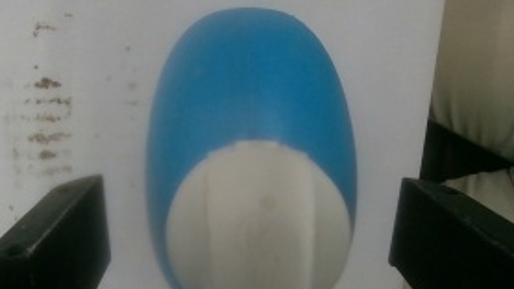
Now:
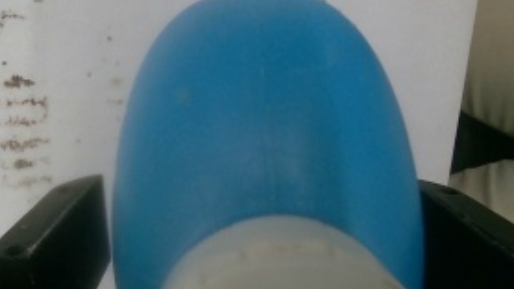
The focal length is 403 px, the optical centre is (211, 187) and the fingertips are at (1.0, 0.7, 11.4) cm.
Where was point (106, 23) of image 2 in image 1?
[125, 35]
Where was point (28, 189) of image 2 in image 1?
[50, 178]
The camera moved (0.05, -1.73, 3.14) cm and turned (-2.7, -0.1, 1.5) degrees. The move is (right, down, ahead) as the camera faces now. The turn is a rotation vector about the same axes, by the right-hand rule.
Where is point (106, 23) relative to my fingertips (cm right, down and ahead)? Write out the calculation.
Same point in image 1: (125, 35)
Lens distortion: small
Without the rotation = (125, 35) rotated by (2.7, 0.1, -1.5) degrees = (120, 15)
Parallax in x = 120 − 106 = 14 px
Pixels from centre = 120 − 211 = -91 px
Depth = (focal length × move right − pixels from centre × move ahead) / parallax = (403 × 0.05 − (-91) × 3.14) / 14 = (20.15 − (-285.74)) / 14 = 305.89 / 14 = 21.8 cm
Right of the camera = (x − centre x) × depth / focal length = (106 − 211) × 21.8 / 403 = -5.7 cm
Down from the camera = (y − centre y) × depth / focal length = (23 − 187) × 21.8 / 403 = -8.9 cm
Offset = (right, down, depth) − fingertips = (-5.7, -8.9, 21.8) − (1.0, 0.7, 11.4) = (-6.7, -9.6, 10.4) cm
If I closed now, would that point be between the fingertips? no
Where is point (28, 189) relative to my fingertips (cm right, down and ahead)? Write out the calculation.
Same point in image 1: (50, 178)
Lens distortion: small
Without the rotation = (50, 178) rotated by (2.7, 0.1, -1.5) degrees = (50, 163)
Parallax in y = 163 − 189 = -26 px
Pixels from centre = 163 − 187 = -24 px
Depth = (focal length × move down − pixels from centre × move ahead) / parallax = (403 × (-1.73) − (-24) × 3.14) / (-26) = (-697.19 − (-75.36)) / (-26) = -621.83 / (-26) = 23.9 cm
Right of the camera = (x − centre x) × depth / focal length = (28 − 211) × 23.9 / 403 = -10.9 cm
Down from the camera = (y − centre y) × depth / focal length = (189 − 187) × 23.9 / 403 = 0.1 cm
Offset = (right, down, depth) − fingertips = (-10.9, 0.1, 23.9) − (1.0, 0.7, 11.4) = (-11.9, -0.6, 12.5) cm
If I closed now, would that point be between the fingertips? no
